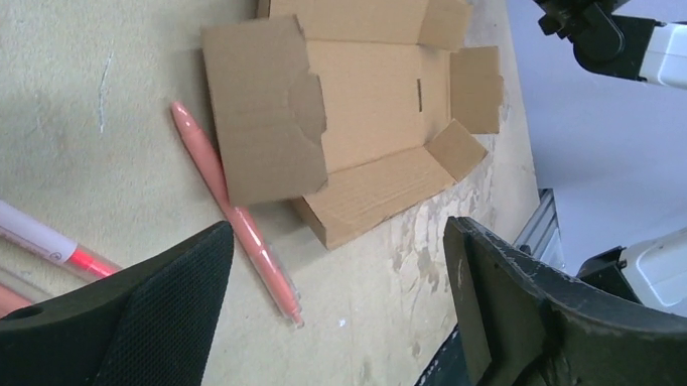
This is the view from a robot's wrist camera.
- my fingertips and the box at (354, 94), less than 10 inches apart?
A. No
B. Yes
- B
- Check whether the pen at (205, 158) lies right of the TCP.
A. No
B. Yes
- A
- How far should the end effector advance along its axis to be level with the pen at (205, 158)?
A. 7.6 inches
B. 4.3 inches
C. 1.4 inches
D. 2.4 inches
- D
